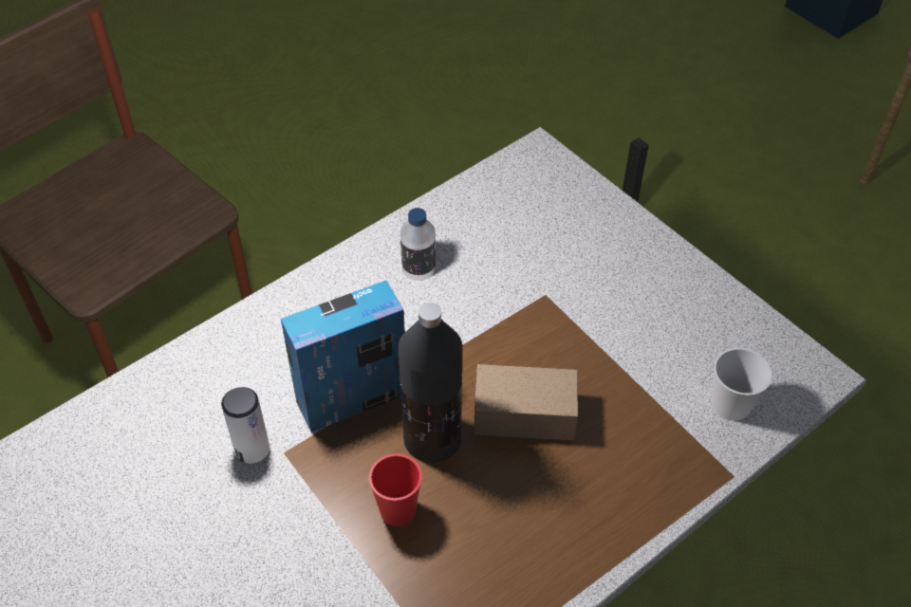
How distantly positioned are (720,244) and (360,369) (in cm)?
170.8

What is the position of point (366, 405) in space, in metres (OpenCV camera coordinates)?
(-0.137, 0.158, 1.702)

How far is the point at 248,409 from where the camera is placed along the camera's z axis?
5.093 feet

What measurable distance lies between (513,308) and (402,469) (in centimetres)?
39.5

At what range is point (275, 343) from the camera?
1.792 m

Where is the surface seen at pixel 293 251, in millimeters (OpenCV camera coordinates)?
(-446, -143, 3037)

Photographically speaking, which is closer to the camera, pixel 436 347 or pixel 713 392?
pixel 436 347

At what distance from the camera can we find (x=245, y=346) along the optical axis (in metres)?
1.788

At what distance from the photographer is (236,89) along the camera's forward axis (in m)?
3.463

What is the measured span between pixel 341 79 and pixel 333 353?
2.094m

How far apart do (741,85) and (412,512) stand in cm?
236.5

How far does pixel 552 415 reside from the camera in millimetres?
1629

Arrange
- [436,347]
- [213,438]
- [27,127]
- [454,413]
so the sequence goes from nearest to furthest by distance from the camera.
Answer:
[436,347]
[454,413]
[213,438]
[27,127]

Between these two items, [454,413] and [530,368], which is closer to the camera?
[454,413]

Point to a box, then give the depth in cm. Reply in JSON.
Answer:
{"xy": [526, 402], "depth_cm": 164.0}

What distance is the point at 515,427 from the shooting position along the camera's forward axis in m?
1.660

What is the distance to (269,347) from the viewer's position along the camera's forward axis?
178.7 cm

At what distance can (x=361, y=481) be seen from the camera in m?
1.633
